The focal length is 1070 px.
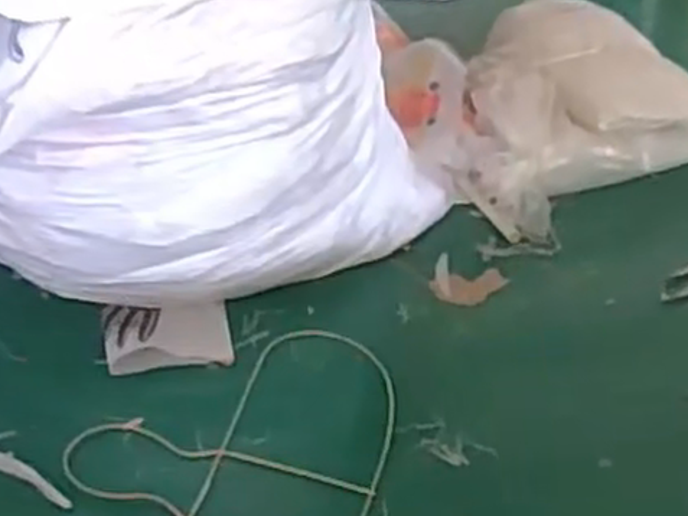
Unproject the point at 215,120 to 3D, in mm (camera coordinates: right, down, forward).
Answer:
(-188, -200, 1548)

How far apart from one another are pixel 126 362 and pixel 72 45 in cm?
57.0

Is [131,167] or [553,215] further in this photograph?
[553,215]

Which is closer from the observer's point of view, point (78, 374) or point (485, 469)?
point (485, 469)

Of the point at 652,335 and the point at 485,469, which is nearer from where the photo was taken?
the point at 485,469

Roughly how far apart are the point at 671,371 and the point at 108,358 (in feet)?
3.092

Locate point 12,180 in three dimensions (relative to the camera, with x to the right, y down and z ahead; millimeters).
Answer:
(-511, -119, 1612)

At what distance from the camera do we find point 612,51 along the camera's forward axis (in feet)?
7.178

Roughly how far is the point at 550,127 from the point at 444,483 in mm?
812

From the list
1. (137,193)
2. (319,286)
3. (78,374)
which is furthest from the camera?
(319,286)

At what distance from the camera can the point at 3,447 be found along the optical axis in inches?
63.59

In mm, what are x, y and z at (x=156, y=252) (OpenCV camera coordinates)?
(-301, -8, 1691)

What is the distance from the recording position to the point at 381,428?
1.654 meters

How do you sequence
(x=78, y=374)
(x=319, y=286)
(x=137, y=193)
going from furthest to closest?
(x=319, y=286) > (x=78, y=374) > (x=137, y=193)

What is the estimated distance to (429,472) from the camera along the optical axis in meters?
1.552

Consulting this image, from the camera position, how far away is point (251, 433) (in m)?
1.634

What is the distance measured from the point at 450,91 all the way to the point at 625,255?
1.602 ft

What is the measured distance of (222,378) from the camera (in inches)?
68.62

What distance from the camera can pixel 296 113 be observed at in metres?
1.595

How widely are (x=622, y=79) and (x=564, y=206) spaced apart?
11.28 inches

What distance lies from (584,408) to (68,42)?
0.981 metres

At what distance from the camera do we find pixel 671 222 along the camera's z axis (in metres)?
2.060

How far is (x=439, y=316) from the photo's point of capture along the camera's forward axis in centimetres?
189.5
